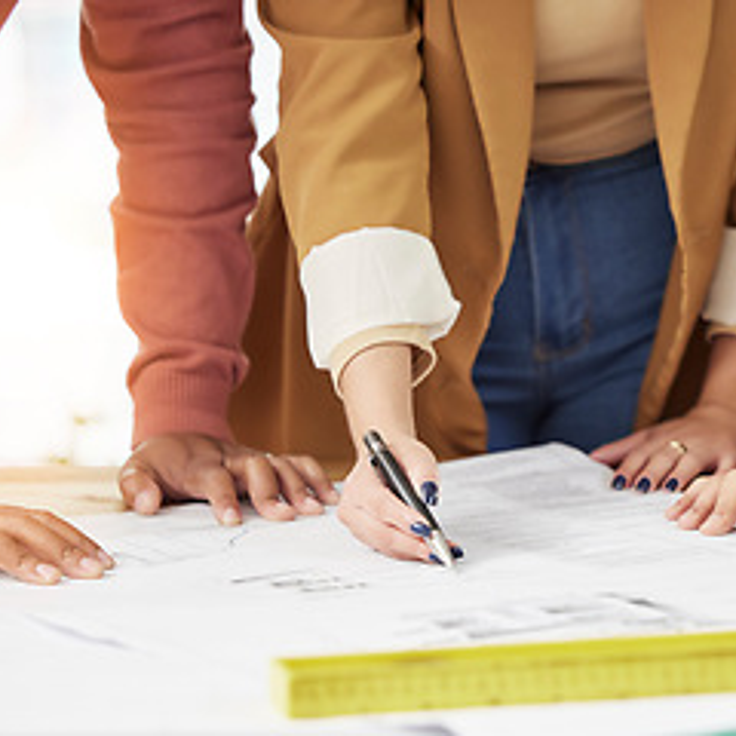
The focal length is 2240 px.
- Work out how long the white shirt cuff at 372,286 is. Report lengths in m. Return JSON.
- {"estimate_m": 0.13}
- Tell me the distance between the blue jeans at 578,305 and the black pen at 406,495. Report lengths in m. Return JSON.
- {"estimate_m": 0.54}
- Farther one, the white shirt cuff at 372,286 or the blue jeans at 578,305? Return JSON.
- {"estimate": "blue jeans"}
